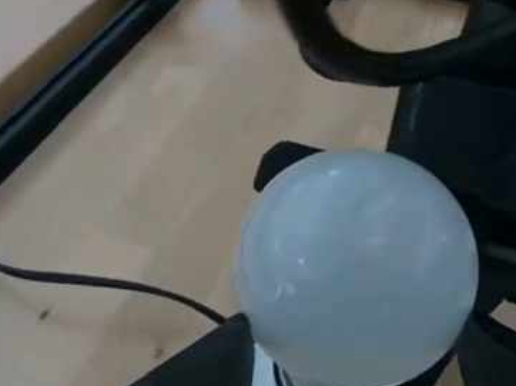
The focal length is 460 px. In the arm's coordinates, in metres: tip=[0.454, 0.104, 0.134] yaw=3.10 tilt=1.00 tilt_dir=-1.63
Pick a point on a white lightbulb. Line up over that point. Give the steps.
White lightbulb: at (359, 265)
Spot straight below the gripper: (355, 335)
Error right in the image ≈ -0.001 m
Error up in the image ≈ 0.005 m
Image right, in the arm's axes = (cos(yaw), sin(yaw)) = (cos(3.10), sin(3.10)) = (-0.999, 0.042)
Image up, in the arm's axes = (-sin(yaw), cos(yaw)) = (-0.042, -0.999)
Move = error right × image right + error up × image up = -0.001 × (-0.999, 0.042) + 0.005 × (-0.042, -0.999) = (0.001, -0.005) m
New position = tip + move = (0.454, 0.104) + (0.001, -0.005) = (0.455, 0.099) m
Length of the move = √(0.001² + (-0.005)²) = 0.005 m
Lined up to begin with (within 0.02 m)? 0.005 < 0.02, so yes
